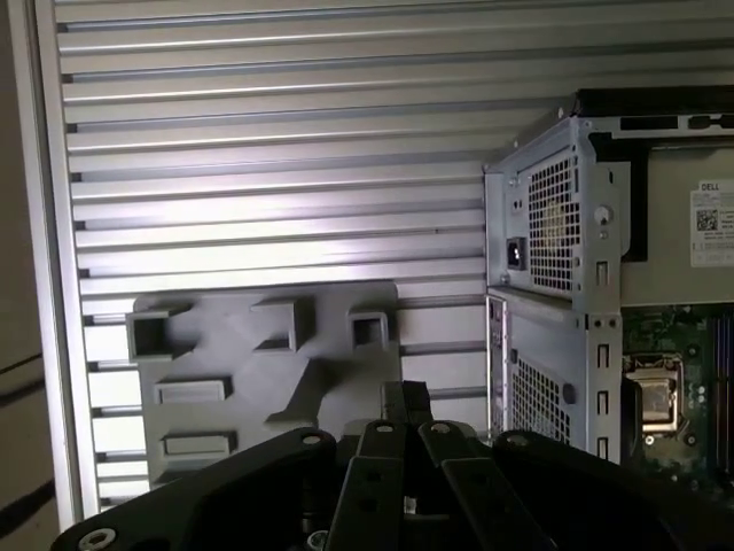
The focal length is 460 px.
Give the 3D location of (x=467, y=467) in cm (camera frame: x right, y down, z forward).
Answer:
(2.1, 3.9, 9.4)

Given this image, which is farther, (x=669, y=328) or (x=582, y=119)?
(x=669, y=328)

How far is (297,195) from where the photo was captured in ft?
1.222

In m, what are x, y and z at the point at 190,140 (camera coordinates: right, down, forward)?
(-0.145, -0.115, 0.370)

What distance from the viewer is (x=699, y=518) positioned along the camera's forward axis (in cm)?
7.9

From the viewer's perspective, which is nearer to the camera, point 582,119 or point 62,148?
point 582,119

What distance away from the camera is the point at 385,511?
3.12 inches

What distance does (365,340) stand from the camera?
365mm

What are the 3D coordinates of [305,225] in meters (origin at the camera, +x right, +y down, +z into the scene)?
(-0.051, -0.045, 0.374)

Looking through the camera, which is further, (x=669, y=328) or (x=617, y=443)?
(x=669, y=328)

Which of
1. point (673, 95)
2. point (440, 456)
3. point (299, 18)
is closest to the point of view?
point (440, 456)

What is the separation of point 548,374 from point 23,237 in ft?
4.466

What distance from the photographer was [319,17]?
0.361 m

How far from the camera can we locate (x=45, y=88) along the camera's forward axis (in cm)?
36.7

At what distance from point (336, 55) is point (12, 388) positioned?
589mm

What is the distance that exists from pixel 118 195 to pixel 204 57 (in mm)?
133

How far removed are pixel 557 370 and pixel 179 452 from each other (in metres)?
0.304

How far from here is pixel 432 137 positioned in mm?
368

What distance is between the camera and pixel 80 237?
1.231 ft

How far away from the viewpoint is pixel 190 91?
1.203 feet

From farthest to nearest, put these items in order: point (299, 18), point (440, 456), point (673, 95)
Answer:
point (299, 18)
point (673, 95)
point (440, 456)

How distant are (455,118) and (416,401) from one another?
280 millimetres

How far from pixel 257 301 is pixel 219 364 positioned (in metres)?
0.061
